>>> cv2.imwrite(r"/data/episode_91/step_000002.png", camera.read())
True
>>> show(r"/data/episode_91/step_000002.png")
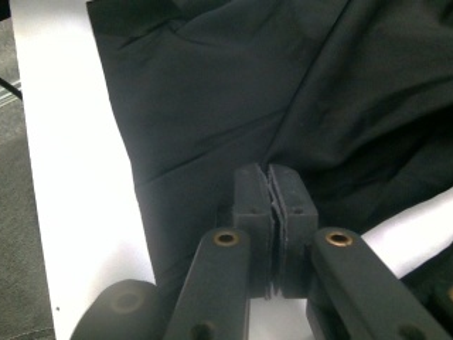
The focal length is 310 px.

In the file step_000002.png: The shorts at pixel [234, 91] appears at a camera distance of 14 cm.
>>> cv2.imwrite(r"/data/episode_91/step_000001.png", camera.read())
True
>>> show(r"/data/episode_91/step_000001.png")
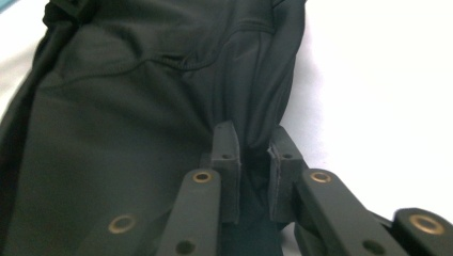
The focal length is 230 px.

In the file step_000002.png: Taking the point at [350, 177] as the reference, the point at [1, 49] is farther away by 120 cm.
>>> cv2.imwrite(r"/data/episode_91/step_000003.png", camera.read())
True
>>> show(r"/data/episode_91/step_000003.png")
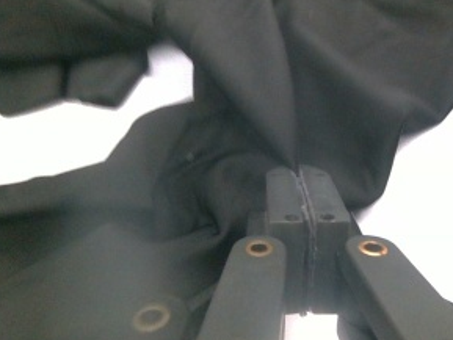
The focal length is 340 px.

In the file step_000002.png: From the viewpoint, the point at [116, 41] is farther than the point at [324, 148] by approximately 6 cm.
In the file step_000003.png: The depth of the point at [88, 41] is 20 cm.
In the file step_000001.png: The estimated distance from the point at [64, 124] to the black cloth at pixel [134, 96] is 5 cm.
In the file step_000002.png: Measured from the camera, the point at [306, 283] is 8 cm away.
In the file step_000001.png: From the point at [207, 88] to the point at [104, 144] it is 7 cm.
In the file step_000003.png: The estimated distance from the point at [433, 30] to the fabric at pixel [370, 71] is 6 cm.
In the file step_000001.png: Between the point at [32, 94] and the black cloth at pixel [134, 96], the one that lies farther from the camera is the point at [32, 94].
